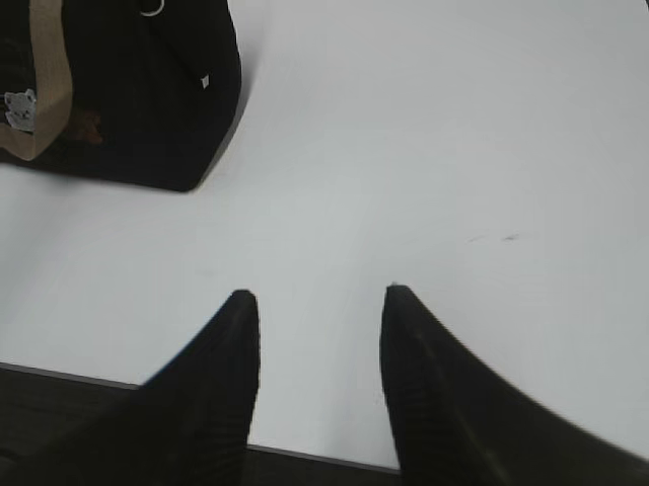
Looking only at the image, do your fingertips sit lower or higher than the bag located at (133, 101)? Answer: Lower
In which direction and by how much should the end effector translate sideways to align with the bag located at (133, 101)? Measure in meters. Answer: 0.127 meters to the left
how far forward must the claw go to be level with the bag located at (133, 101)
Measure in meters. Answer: Approximately 0.258 meters
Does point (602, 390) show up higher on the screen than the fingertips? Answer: No
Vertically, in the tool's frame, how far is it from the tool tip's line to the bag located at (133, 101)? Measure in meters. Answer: 0.007 meters up
